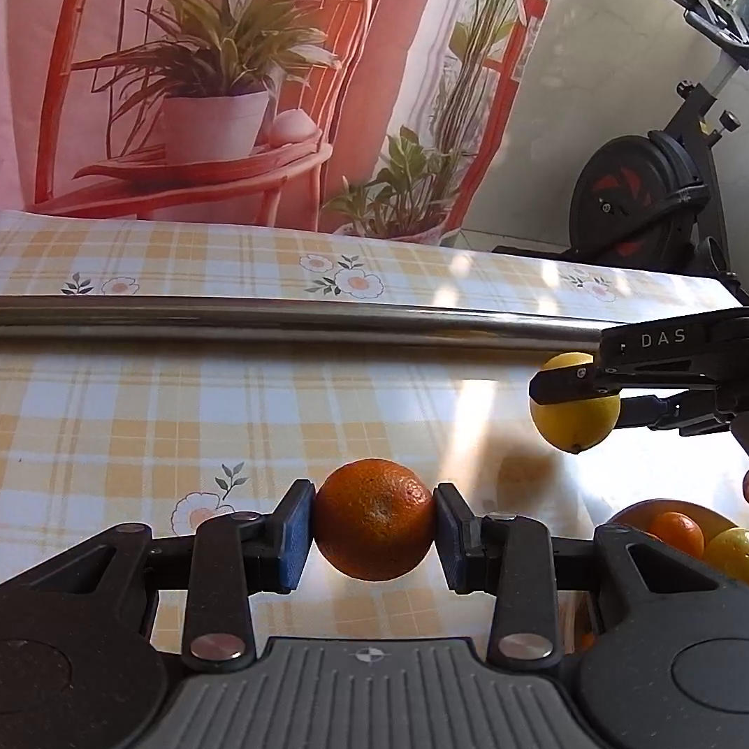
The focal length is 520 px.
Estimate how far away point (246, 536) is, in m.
0.100
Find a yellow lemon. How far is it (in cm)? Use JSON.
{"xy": [573, 427], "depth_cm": 27.1}
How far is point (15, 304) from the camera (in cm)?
26.2
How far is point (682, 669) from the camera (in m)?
0.050
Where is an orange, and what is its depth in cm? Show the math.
Location: (371, 513)
Edge pixels: (373, 458), (373, 580)
Size in pixels = 580 - 458 = 122 px
Actual size ≈ 3.2 cm
Depth = focal length * actual size / size in pixels = 520 * 3.2 / 122 = 13.6 cm
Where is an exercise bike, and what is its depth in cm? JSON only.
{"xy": [646, 200], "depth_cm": 117.5}
